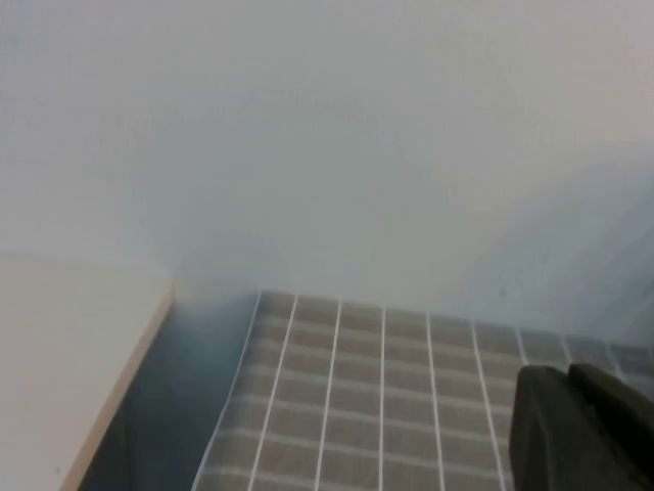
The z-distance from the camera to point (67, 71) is 59.3 cm.
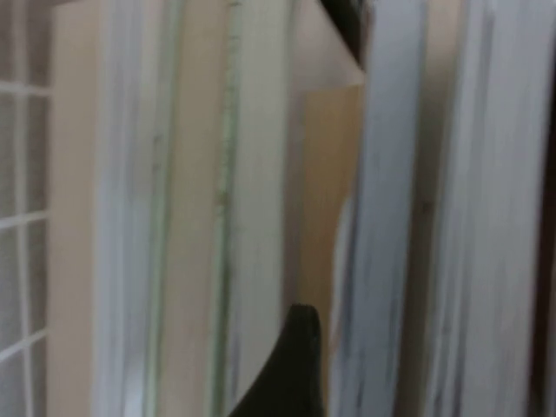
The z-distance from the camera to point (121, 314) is 15.8 cm.
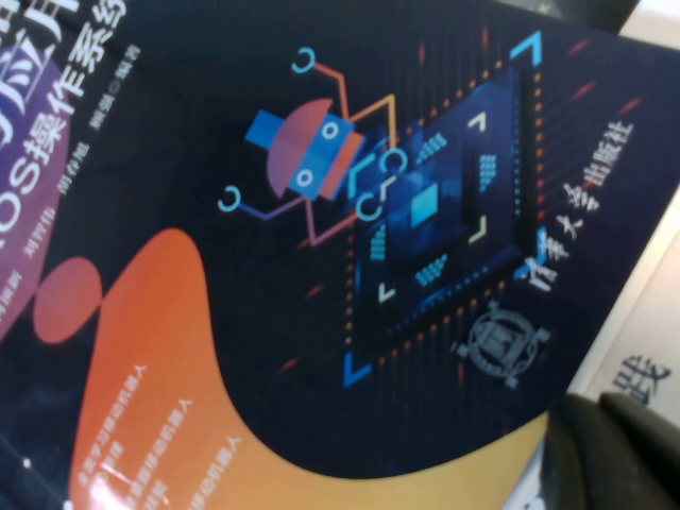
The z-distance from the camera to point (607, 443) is 9.5 cm.
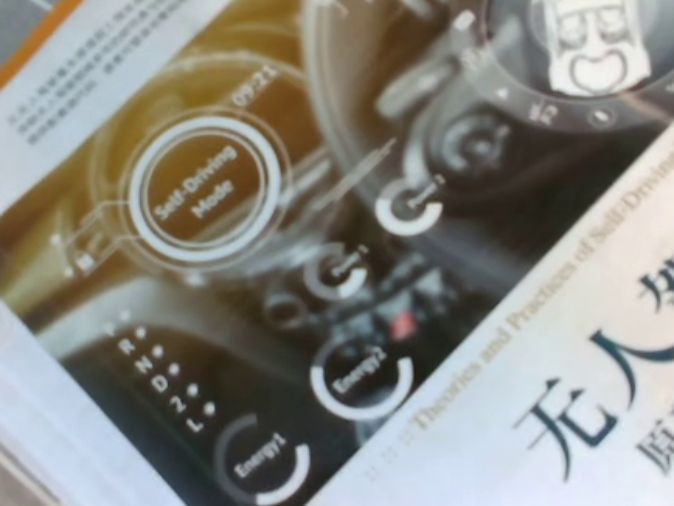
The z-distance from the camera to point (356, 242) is 21.6 cm.
